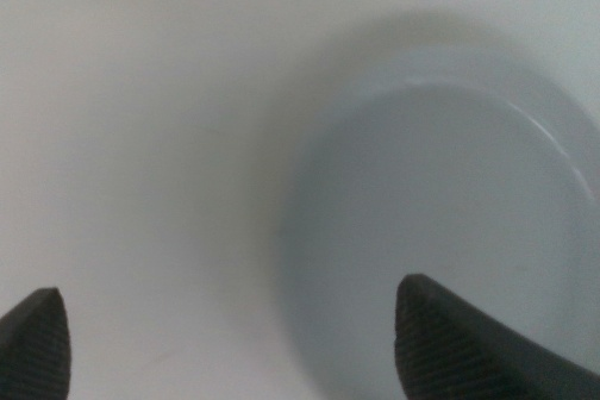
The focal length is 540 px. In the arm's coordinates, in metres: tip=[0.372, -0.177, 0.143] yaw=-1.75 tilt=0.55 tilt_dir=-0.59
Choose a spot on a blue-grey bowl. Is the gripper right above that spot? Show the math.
Blue-grey bowl: pixel (445, 198)
Where the gripper would land: (176, 290)
Gap right in the image: about 0.119 m
Gap up in the image: about 0.034 m
Image right, in the arm's axes = (cos(yaw), sin(yaw)) = (cos(-1.75), sin(-1.75)) = (-0.178, -0.984)
Image up, in the arm's axes = (-sin(yaw), cos(yaw)) = (0.984, -0.178)
Move = gap right * image right + gap up * image up = 0.119 * (-0.178, -0.984) + 0.034 * (0.984, -0.178) = (0.012, -0.123) m
Goal = tip + move = (0.372, -0.177) + (0.012, -0.123) = (0.384, -0.300) m
Length of the move = sqrt(0.012^2 + (-0.123)^2) = 0.124 m
Lined up (within 0.02 m)? 0.124 >= 0.02, so no
